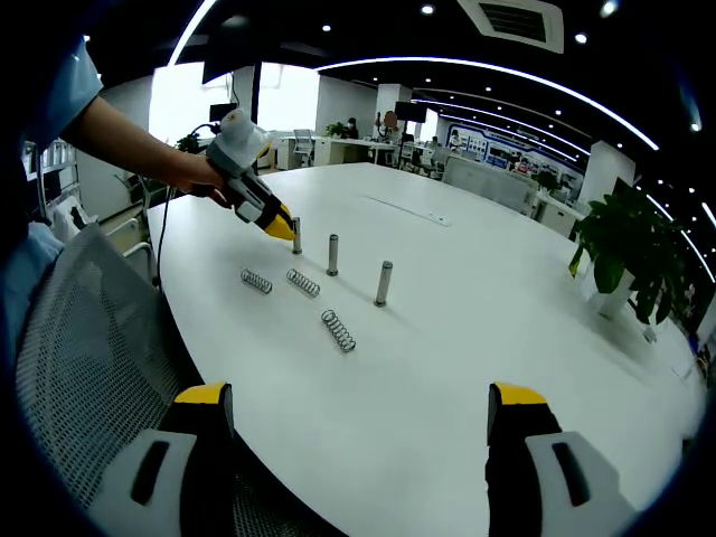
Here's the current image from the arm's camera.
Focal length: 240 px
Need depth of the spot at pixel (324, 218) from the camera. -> 50.3 cm
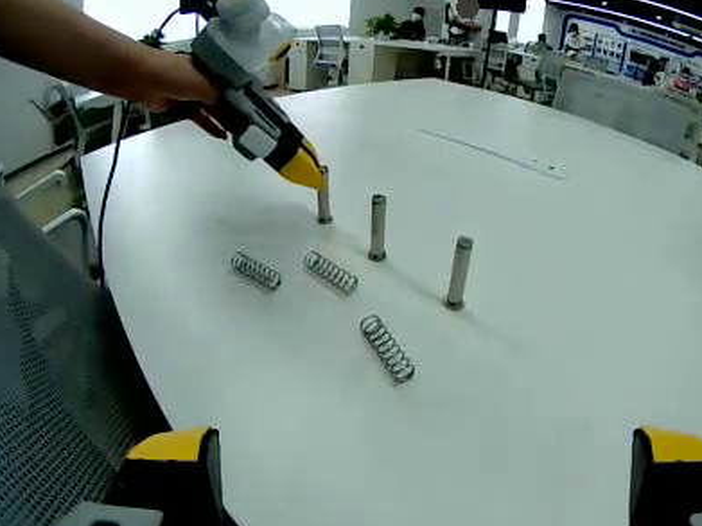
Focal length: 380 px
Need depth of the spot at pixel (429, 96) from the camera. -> 97.3 cm
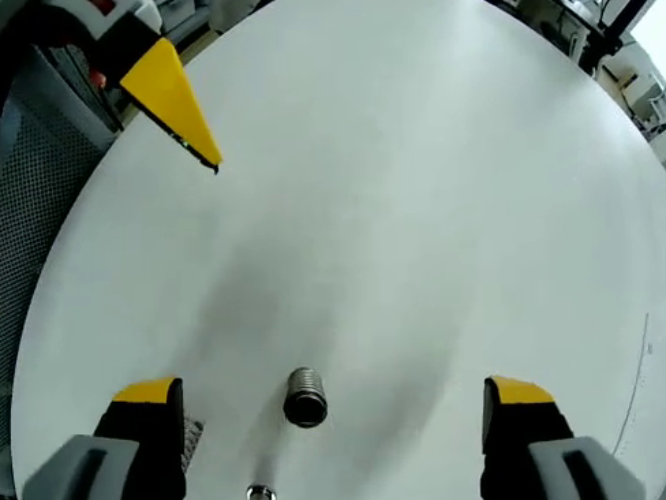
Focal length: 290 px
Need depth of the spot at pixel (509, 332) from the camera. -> 16.0 cm
